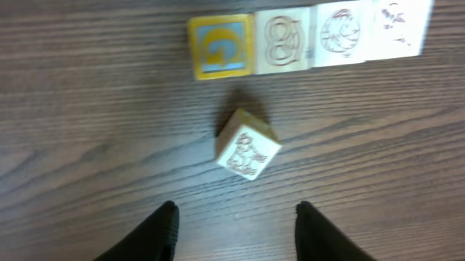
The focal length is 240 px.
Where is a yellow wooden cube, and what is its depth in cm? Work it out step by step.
Position in the image: (220, 32)
Opposite edges: (191, 49), (252, 44)
Size in pixels = √((252 − 191)² + (49 − 44)²) = 61 px
Physical size ≈ 3.0 cm
Depth = focal length × physical size / size in pixels = 240 × 3.0 / 61 = 11.8 cm
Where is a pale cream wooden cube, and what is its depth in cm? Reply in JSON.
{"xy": [248, 148], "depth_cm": 14.0}
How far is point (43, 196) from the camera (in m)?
0.178
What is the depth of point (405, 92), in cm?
16.7
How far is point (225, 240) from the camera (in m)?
0.214
